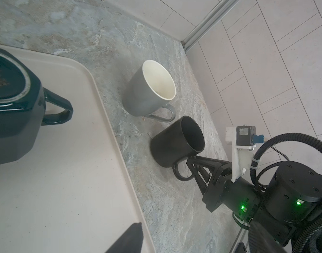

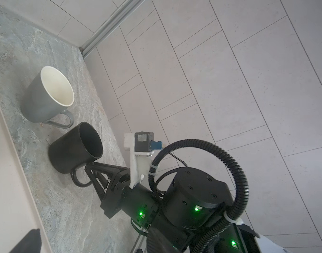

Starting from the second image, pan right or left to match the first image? left
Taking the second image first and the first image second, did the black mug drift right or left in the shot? right
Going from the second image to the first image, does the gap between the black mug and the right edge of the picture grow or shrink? shrink
